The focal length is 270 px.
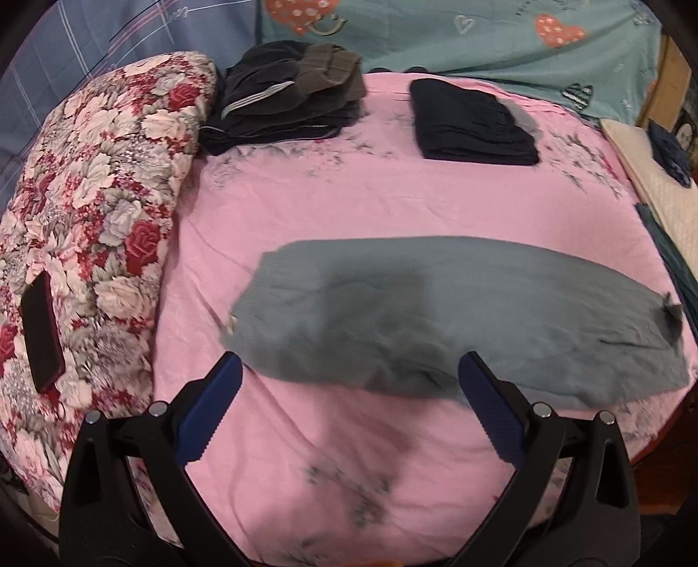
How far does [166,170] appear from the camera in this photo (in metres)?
0.285

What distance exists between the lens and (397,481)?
0.185m

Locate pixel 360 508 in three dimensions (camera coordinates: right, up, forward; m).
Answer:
(0.011, -0.205, 0.173)

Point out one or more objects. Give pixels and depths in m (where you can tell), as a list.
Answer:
- dark phone (42,332)
- floral quilt (87,218)
- grey pants (458,314): 0.253 m
- pink sheet (393,201): 0.334 m
- black folded garment (471,122): 0.334 m

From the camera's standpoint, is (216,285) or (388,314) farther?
(216,285)

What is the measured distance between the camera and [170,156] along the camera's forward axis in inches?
11.53

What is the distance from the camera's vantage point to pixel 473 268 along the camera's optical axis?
280 mm

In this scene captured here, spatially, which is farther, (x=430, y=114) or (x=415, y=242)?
(x=430, y=114)

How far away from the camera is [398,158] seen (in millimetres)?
372

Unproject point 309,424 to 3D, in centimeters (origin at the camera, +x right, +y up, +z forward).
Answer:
(-3.6, -13.2, 21.6)

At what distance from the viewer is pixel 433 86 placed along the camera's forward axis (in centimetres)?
36.0

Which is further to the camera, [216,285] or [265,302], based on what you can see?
[216,285]

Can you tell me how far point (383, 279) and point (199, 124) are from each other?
15.94 inches

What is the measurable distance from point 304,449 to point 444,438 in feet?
0.419

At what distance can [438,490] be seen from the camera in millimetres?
176

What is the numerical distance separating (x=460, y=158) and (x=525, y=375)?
0.321m

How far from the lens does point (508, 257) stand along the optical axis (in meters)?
0.286

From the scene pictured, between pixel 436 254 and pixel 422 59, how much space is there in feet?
1.568
